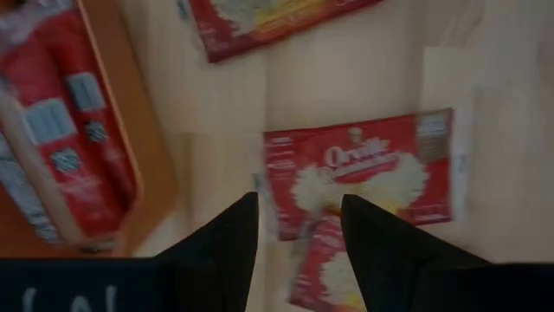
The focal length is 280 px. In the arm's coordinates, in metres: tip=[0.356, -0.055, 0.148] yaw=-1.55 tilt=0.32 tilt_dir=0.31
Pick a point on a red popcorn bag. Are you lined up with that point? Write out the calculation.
Red popcorn bag: pixel (359, 177)
Going straight down, the gripper lands at: (306, 173)
Offset right in the image ≈ 0.048 m
Offset up in the image ≈ -0.003 m
Image right, in the arm's axes = (cos(yaw), sin(yaw)) = (cos(-1.55), sin(-1.55)) = (0.021, -1.000)
Image up, in the arm's axes = (-sin(yaw), cos(yaw)) = (1.000, 0.021)
Move = offset right × image right + offset up × image up = 0.048 × (0.021, -1.000) + (-0.003) × (1.000, 0.021) = (-0.002, -0.048) m
Goal = tip + move = (0.356, -0.055) + (-0.002, -0.048) = (0.354, -0.103) m
Length of the move = √((-0.002)² + (-0.048)²) = 0.048 m
Lined up (within 0.02 m)? 0.048 ≥ 0.02, so no
